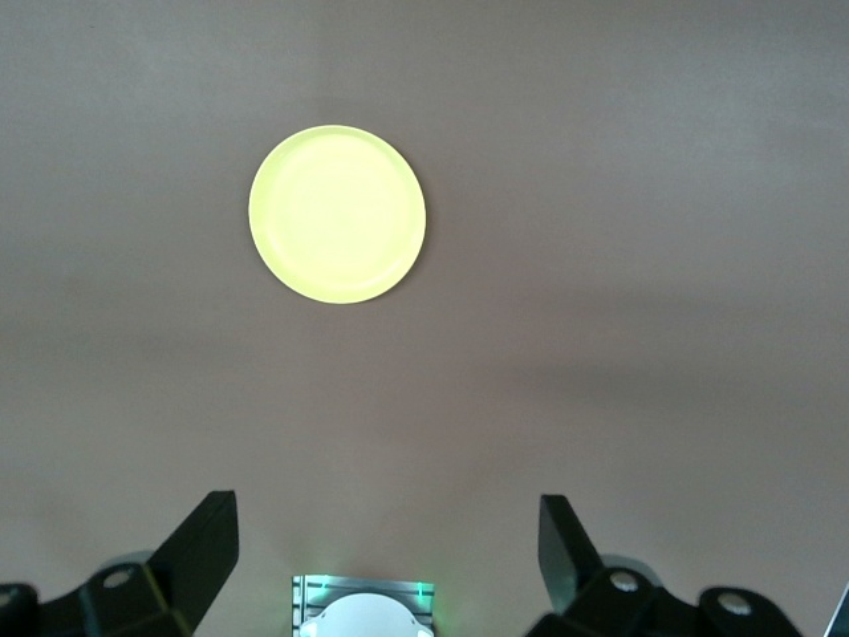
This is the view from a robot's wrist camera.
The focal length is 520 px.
Prompt: In the real world, how wide is the yellow plate at (337, 202) (centimeters)?
Response: Approximately 18.2 centimeters

Prompt: Estimate the camera's range to the yellow plate at (337, 202). Measure in centimeters.
Response: Approximately 54.4 centimeters

